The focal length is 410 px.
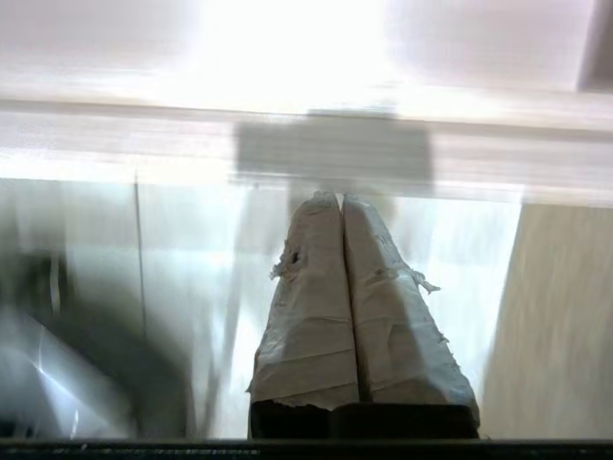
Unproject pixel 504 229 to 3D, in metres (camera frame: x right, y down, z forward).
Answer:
(0.285, -0.001, 0.598)

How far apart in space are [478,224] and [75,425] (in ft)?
1.831

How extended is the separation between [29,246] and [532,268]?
72.9 centimetres

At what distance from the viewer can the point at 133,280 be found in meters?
0.624

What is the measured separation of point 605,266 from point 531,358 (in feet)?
0.663

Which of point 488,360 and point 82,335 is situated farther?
point 488,360

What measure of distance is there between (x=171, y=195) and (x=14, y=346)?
0.270 meters

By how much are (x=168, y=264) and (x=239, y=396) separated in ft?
0.826

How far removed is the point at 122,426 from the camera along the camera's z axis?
44.9 cm

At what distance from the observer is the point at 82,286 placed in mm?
627

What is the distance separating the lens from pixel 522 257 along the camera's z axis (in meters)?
0.597

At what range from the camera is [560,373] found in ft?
1.710

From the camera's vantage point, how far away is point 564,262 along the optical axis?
510 millimetres

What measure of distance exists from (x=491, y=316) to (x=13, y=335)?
0.625 metres

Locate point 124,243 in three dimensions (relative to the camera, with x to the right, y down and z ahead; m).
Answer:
(-0.271, 0.019, 0.609)

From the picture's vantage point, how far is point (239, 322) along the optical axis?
2.108ft

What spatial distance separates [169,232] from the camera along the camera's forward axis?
1.985ft

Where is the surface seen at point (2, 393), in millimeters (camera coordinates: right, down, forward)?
(-304, 164, 406)

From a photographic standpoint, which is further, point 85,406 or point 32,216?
point 32,216

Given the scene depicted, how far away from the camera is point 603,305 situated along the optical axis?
1.464 feet
